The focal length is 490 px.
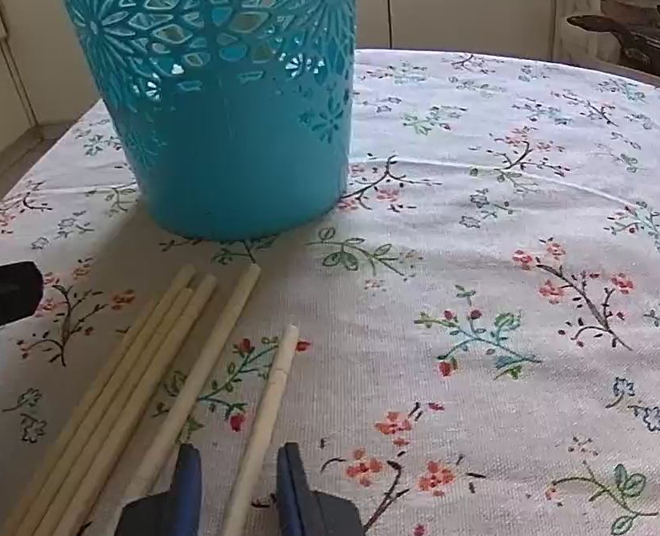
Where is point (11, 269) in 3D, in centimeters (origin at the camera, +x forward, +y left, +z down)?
(13.1, 9.9, -0.3)

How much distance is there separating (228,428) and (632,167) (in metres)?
0.267

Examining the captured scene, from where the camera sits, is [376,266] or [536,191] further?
[536,191]

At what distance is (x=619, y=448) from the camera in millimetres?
122

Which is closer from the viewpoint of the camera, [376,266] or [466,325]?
[466,325]

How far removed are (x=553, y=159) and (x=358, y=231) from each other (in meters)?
0.135

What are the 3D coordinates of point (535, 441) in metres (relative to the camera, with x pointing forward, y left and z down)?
(0.127, -0.061, 0.047)

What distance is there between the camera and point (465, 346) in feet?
0.512

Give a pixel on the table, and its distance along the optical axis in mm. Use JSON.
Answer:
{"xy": [601, 286], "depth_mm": 176}

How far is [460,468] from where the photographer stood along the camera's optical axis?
0.122 meters

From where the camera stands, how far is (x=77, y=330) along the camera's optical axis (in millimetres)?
166

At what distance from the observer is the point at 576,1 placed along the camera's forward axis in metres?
0.762

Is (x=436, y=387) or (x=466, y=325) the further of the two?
(x=466, y=325)

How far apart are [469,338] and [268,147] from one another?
3.86 inches

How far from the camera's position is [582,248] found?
19.3cm

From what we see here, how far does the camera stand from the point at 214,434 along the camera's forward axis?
0.436ft

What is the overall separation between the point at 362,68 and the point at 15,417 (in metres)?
0.335

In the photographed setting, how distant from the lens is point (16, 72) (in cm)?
120.6
